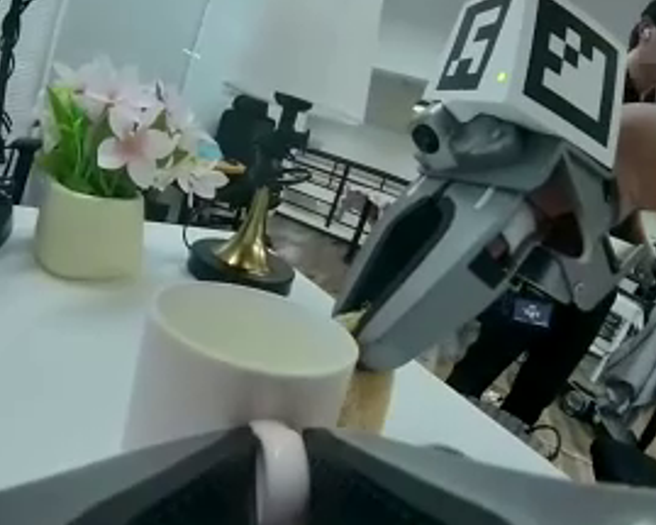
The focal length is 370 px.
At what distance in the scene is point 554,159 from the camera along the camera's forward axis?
136mm

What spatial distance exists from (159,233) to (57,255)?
196 millimetres

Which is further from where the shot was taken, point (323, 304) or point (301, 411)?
point (323, 304)

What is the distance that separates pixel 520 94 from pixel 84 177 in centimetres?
33.0

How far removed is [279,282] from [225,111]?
9.746 feet

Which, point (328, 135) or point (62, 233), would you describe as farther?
point (328, 135)

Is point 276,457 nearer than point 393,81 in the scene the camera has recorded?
Yes

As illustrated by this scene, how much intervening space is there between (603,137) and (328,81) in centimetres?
24.4

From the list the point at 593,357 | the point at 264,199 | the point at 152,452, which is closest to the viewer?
the point at 152,452

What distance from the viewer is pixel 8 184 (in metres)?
0.322

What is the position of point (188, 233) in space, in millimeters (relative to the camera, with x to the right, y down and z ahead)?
(-200, -42, 504)

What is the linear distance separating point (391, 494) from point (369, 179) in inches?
174.05

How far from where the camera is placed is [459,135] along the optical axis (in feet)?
0.590

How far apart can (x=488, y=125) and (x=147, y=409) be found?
187 millimetres

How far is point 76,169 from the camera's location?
0.278 metres

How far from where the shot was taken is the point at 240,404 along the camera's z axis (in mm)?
113

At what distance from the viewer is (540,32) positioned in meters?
0.128

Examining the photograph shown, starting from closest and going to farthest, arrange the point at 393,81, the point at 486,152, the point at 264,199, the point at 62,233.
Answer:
the point at 486,152 < the point at 62,233 < the point at 264,199 < the point at 393,81

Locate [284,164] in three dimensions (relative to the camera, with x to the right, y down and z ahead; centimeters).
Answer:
(-4.7, -10.7, 39.1)

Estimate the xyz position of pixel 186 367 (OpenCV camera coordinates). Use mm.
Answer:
(-45, 35, 112)

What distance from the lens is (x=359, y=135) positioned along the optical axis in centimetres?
450.4

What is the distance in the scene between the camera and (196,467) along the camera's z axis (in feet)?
0.260

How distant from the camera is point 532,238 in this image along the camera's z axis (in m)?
0.168
